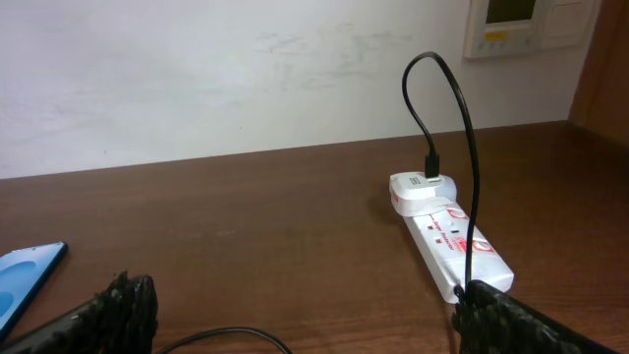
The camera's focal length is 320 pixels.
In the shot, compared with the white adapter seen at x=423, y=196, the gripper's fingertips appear lower.
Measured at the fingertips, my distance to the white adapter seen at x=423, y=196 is 0.290 m.
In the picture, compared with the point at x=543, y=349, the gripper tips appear higher.
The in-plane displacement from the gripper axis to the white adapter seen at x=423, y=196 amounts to 0.123 m right and 0.097 m down.
